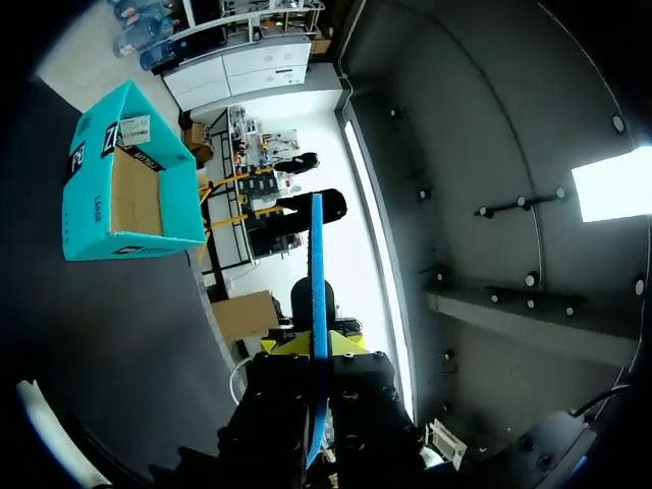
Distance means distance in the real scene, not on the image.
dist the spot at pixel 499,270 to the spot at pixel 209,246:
387 cm
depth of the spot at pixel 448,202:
252 cm
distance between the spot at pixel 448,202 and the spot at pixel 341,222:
162 cm
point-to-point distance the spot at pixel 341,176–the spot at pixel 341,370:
349 cm
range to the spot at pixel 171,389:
34 cm
